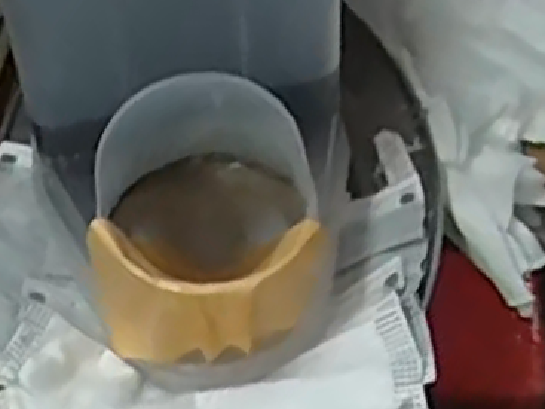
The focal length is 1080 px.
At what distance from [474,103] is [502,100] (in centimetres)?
1.5

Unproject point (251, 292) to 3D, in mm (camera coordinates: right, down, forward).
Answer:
(-8, 32, 400)

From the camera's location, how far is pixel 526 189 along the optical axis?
50.4cm

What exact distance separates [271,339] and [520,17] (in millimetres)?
257

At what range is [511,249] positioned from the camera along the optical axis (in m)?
0.483

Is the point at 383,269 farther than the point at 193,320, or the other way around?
the point at 383,269

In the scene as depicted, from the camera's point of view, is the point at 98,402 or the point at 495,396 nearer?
the point at 98,402

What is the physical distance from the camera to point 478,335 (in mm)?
723

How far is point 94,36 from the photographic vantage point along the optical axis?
0.420 meters

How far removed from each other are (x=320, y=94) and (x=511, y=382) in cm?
35.3

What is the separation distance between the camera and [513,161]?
499 mm

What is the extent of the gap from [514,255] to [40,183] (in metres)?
0.220

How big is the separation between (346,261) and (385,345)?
0.078 meters

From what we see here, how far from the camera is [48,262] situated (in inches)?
19.02

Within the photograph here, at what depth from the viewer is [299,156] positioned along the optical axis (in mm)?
429

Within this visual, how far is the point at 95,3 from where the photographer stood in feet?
1.341

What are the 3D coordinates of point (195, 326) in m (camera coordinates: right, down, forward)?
(-0.029, 0.046, 0.406)

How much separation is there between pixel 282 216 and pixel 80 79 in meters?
0.099

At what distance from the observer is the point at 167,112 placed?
41.8cm

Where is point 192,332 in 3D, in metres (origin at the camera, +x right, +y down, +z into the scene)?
(-0.030, 0.048, 0.408)

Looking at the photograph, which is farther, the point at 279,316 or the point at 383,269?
the point at 383,269

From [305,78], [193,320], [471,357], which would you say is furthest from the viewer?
[471,357]

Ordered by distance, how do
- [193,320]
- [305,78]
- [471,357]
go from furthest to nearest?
[471,357], [305,78], [193,320]
